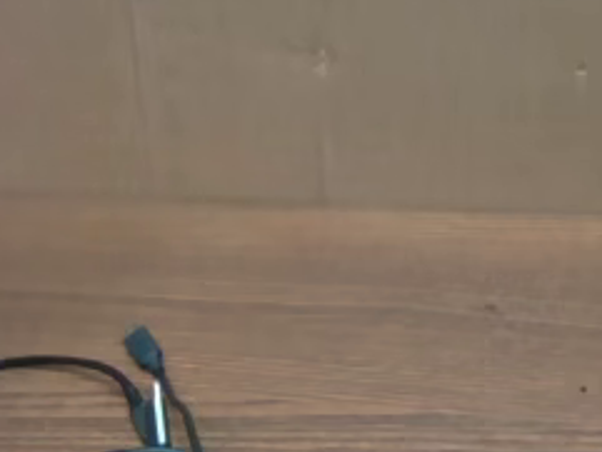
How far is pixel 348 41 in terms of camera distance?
59.9cm

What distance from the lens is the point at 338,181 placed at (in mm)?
644

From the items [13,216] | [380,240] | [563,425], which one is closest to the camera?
[563,425]

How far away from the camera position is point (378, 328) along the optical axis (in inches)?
18.75

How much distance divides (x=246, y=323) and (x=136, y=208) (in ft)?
0.73

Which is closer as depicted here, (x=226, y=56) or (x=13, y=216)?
(x=226, y=56)

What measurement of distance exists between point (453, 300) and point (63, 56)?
0.38 m

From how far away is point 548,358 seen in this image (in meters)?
0.43

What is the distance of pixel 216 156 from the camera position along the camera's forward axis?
666 mm

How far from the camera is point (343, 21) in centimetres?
59.4

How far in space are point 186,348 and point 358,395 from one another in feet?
0.37

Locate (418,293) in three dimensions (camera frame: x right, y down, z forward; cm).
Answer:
(7.6, 4.3, 50.9)

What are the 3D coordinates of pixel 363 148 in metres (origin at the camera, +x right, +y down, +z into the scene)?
(0.050, -0.060, 0.628)

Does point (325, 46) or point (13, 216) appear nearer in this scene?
point (325, 46)

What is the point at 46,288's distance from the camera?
564 millimetres

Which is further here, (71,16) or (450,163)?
(71,16)

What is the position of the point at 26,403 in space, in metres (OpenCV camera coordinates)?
(-0.142, 0.093, 0.444)

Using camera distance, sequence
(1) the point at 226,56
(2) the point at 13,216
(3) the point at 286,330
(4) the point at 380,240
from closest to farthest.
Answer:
(3) the point at 286,330, (4) the point at 380,240, (1) the point at 226,56, (2) the point at 13,216

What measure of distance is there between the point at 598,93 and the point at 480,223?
0.13 meters

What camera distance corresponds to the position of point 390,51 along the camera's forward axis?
592mm

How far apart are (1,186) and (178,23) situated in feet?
0.76

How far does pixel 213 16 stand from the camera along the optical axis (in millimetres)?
622

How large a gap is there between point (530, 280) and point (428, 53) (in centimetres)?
18.5
